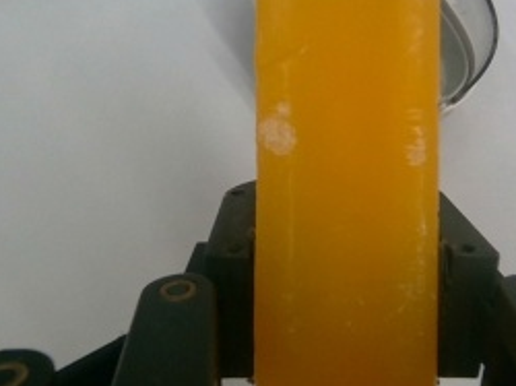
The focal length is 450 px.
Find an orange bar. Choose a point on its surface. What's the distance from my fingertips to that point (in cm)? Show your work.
Where the fingertips would meet: at (327, 217), depth ≈ 11.2 cm
Orange bar: at (345, 296), depth ≈ 7.4 cm
Ahead = object depth - fingertip depth = 7.4 - 11.2 = -3.8 cm
Right of the fingertips ≈ 0.0 cm
Down from the fingertips ≈ 1.1 cm
Straight-line distance = √(ahead² + right² + down²) = √((-3.8)² + 0.0² + 1.1²) = 4.0 cm
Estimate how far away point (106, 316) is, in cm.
21.3
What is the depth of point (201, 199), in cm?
22.8
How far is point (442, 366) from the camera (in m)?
0.079
